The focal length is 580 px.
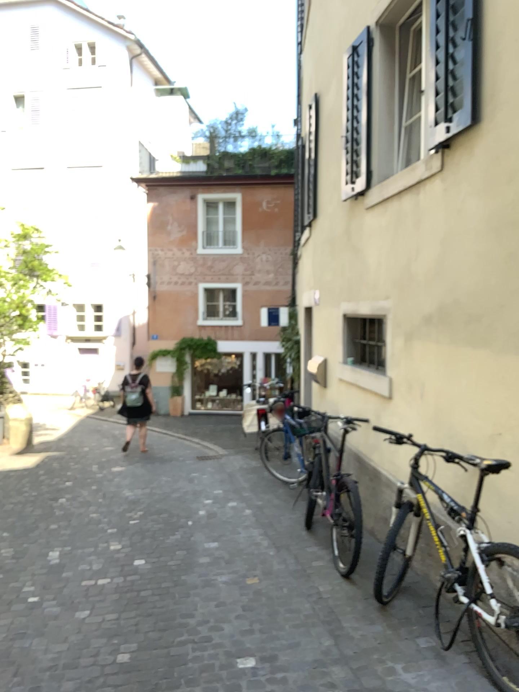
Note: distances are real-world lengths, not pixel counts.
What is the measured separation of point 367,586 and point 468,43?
3333 millimetres

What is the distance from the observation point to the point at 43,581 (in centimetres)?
407

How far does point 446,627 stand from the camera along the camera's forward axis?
3100mm

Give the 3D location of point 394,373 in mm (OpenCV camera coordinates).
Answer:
(1002, 217, 4367)

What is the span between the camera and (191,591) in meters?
3.78

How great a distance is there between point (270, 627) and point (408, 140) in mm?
3576

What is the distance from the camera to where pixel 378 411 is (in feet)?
15.4

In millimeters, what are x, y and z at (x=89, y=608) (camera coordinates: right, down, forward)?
(-1057, 1629, 3604)

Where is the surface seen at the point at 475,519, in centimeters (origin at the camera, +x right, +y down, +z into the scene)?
(113, 92, 306)

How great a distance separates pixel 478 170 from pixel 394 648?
8.36 ft

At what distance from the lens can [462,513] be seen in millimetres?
2926

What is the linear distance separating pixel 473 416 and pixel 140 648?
7.16 ft

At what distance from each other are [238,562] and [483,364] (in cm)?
232

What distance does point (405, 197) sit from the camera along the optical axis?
13.5 feet

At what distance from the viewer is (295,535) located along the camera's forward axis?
15.9 ft

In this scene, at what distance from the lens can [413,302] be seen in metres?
4.01

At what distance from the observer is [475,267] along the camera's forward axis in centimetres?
318

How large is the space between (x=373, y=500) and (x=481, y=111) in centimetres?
299
